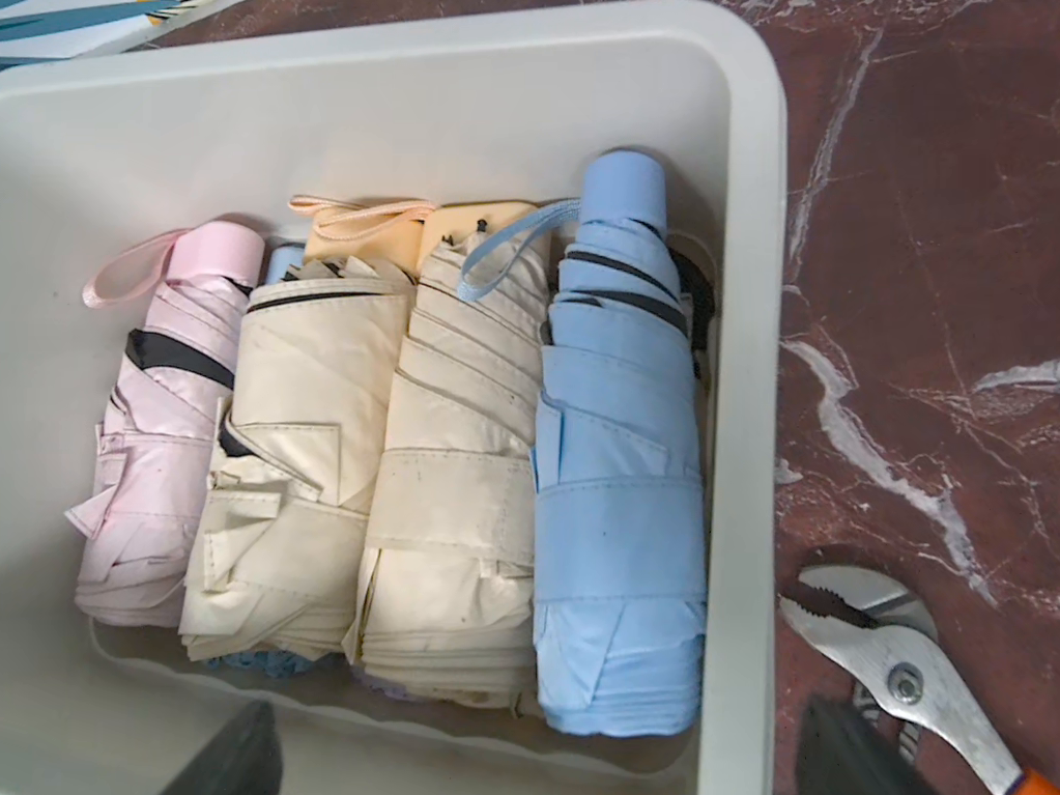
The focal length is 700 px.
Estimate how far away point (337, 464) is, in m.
0.248
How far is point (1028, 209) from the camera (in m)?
0.285
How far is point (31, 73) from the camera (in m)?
0.251
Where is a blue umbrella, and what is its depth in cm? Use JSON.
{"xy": [617, 456], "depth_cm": 18.6}
